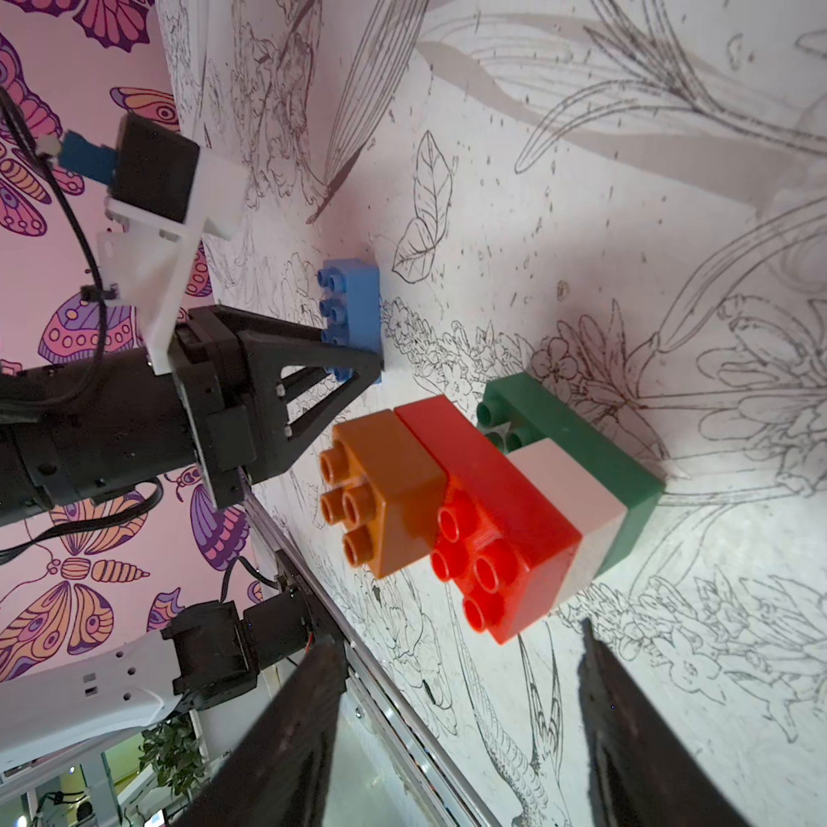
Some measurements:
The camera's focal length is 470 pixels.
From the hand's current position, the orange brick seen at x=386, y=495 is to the left.
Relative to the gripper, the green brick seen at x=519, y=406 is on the right.
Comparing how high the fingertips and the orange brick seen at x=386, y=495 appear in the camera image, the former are lower.
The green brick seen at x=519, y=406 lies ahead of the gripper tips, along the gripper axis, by 0.081 metres.
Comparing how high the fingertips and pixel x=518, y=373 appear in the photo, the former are lower.
